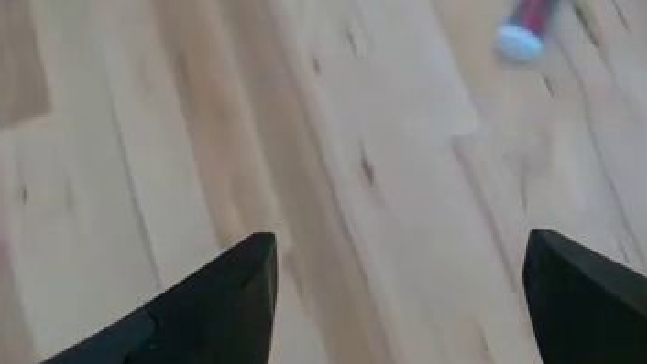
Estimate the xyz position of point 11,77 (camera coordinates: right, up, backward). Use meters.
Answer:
(-0.219, 0.074, -0.423)

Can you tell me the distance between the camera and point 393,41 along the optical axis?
1.203 feet

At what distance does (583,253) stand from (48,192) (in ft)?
1.25

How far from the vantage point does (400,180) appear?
35.3 centimetres

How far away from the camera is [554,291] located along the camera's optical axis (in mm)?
90

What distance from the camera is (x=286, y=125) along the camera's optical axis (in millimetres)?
373

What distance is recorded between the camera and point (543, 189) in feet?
1.10

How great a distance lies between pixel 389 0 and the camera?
0.37 metres

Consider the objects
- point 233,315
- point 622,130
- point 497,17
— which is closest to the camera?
point 233,315

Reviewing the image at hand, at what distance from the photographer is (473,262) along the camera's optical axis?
1.105 ft

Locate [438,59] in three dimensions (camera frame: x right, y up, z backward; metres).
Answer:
(0.071, 0.076, -0.359)

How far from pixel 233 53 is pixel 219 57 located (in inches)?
0.41

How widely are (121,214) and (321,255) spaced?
0.442ft

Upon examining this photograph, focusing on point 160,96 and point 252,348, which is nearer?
point 252,348

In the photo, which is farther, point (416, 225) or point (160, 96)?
point (160, 96)

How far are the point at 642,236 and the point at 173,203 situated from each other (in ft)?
0.91

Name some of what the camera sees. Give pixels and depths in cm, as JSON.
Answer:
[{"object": "lone red bottle", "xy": [534, 2], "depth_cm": 33.7}]

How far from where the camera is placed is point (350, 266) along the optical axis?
35.2cm
